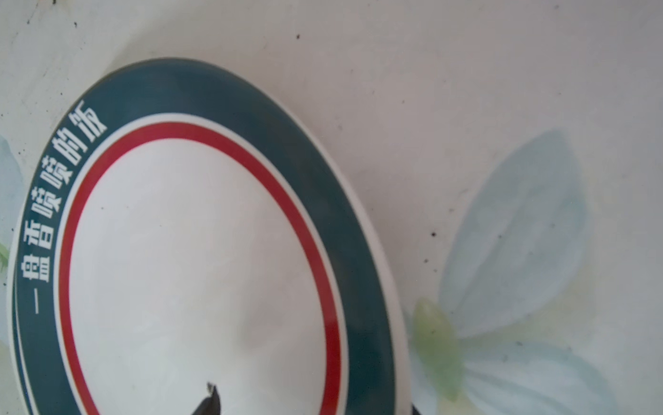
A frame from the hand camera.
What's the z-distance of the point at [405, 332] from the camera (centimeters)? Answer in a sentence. It's about 11 cm away.
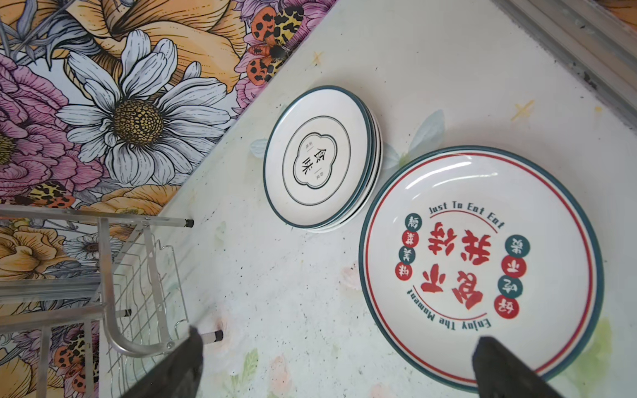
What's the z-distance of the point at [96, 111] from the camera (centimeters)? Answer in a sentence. It's about 49 cm away.
